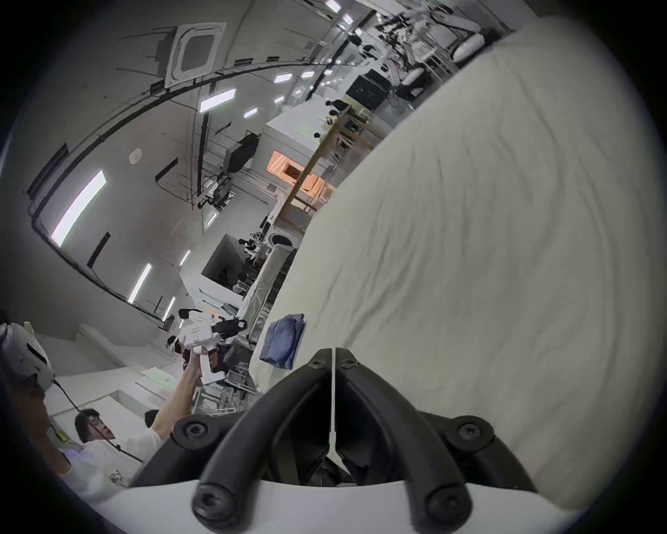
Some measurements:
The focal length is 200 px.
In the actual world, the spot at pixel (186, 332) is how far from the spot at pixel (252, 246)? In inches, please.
Looks like 241.0 in.
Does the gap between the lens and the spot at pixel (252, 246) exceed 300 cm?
yes
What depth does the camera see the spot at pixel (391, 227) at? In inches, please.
That's 15.5 in.
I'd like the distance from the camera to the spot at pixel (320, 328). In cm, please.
Maybe 45.2 cm.
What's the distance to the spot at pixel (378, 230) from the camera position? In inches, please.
It's roughly 17.2 in from the lens.
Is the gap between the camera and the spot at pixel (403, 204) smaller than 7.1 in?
no
